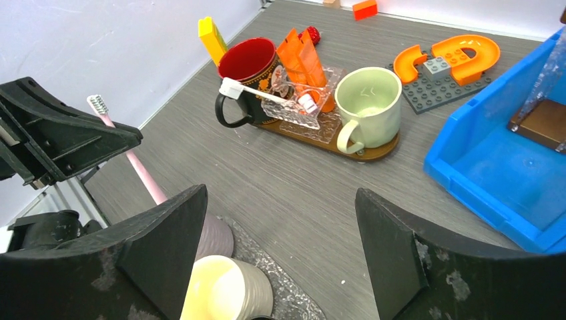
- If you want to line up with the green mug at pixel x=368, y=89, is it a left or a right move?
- right
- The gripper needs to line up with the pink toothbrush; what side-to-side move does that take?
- 18.8 centimeters left
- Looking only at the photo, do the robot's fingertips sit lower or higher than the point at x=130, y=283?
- higher
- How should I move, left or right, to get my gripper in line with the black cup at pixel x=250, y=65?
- left
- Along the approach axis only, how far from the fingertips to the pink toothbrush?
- approximately 14.8 centimeters
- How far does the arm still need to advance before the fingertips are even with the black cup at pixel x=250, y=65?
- approximately 39.3 centimeters
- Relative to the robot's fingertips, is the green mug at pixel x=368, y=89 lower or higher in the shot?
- higher
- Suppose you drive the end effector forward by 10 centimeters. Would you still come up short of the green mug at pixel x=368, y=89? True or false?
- true
